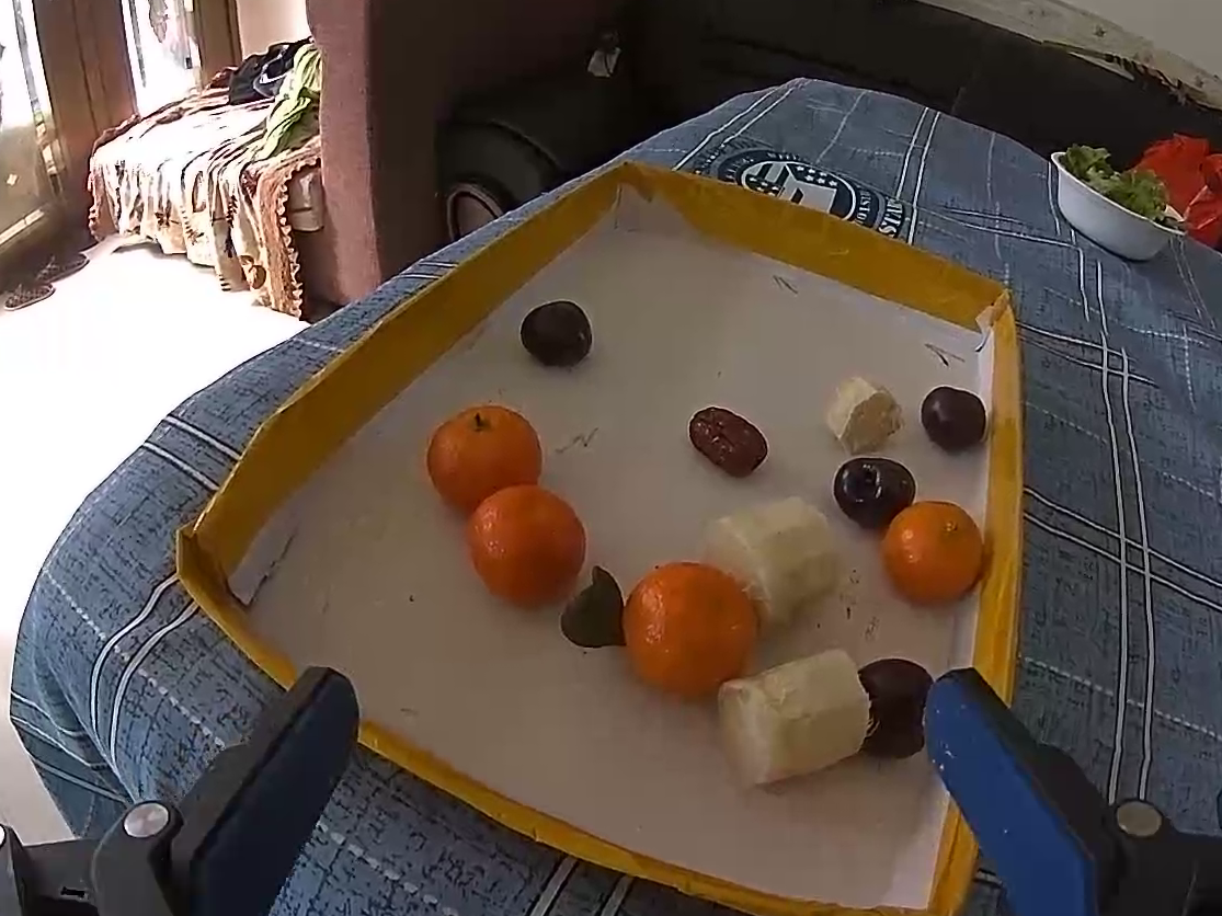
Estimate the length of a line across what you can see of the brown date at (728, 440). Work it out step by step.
True size ~ 3.0 cm
Endpoints: (695, 415), (760, 464)
Apparent size = sqrt((760 - 695)**2 + (464 - 415)**2) = 81 px
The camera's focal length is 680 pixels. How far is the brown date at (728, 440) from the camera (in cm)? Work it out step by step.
Depth = focal length * true size / apparent size = 680 * 3.0 / 81 = 25.2 cm
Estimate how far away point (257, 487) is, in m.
0.19
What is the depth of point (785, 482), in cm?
25.1
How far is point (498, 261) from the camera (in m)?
0.28
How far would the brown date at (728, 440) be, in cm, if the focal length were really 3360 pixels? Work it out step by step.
Depth = focal length * true size / apparent size = 3360 * 3.0 / 81 = 124.4 cm
